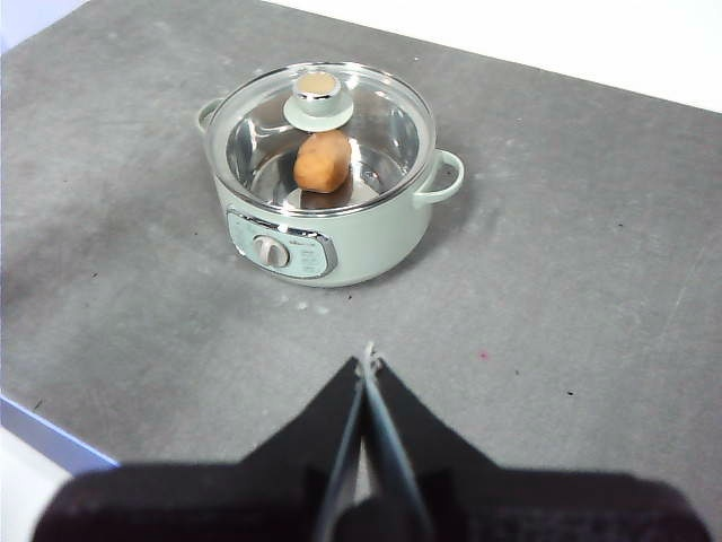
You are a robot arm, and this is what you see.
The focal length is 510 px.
width (the pot) - 230 mm.
camera proximity the lid vs the pot - The pot.
the orange-brown potato seen at (324, 153) z distance from camera - 563 mm.
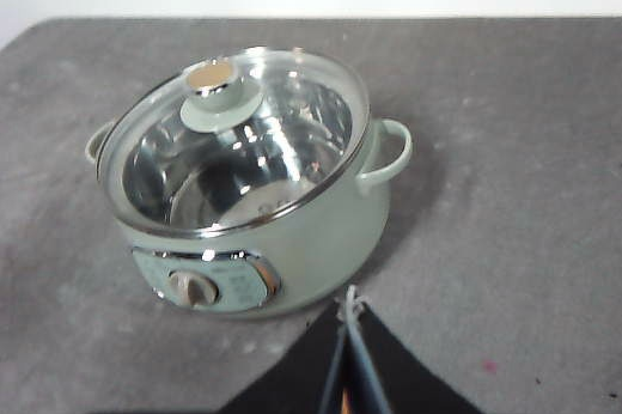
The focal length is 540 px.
the pot z distance from camera - 569 mm.
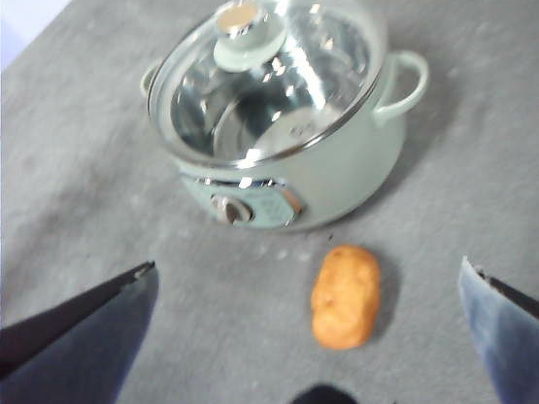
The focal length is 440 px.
the orange-brown potato z distance from camera - 362 mm.
